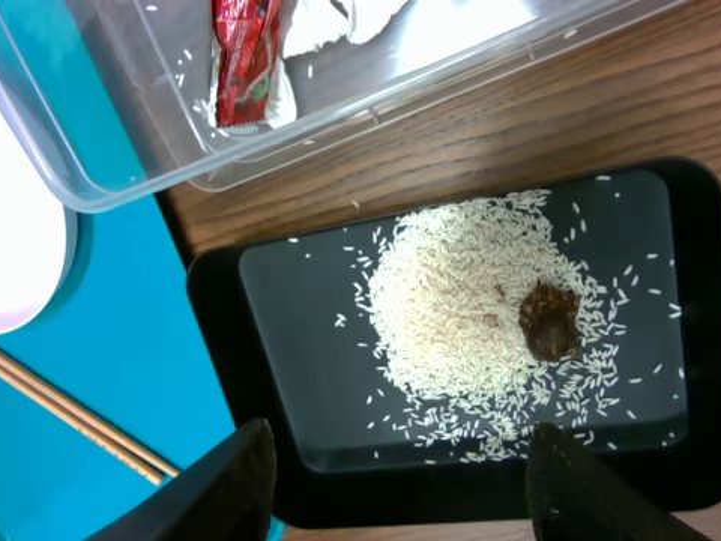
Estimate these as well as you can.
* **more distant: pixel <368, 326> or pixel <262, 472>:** pixel <368, 326>
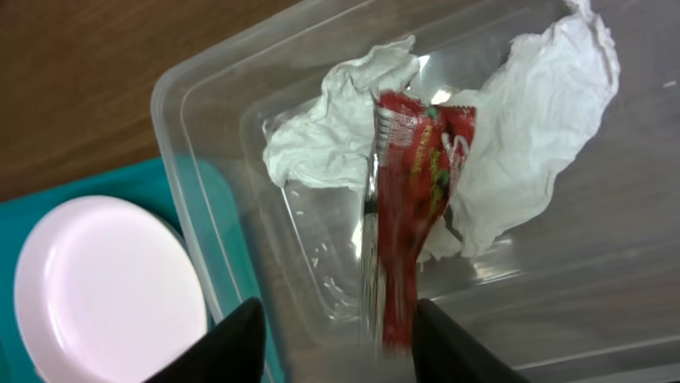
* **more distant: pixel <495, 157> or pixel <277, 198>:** pixel <277, 198>
